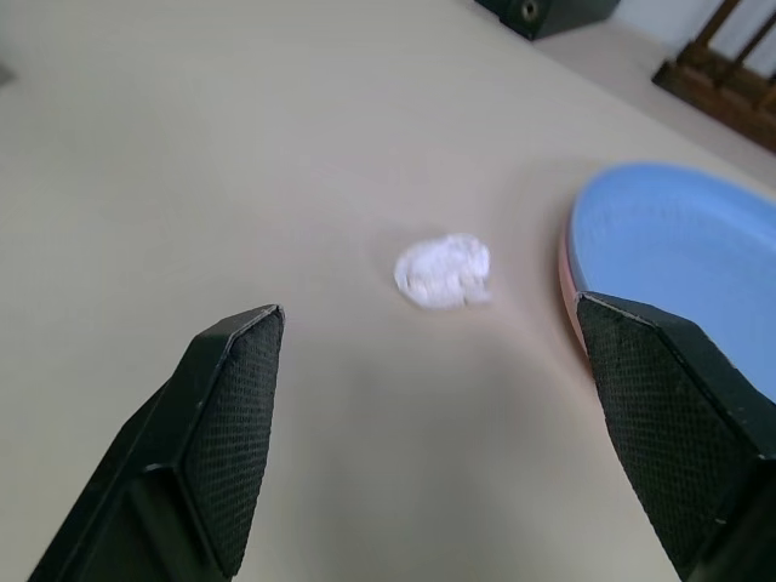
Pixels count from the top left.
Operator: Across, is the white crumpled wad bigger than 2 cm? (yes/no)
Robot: Yes.
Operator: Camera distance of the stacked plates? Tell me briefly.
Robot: Roughly 26.7 cm from the viewpoint.
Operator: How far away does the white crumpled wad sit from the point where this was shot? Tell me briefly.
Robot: Approximately 20.9 cm.
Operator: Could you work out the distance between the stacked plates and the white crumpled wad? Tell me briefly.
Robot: Somewhere around 15.5 cm.
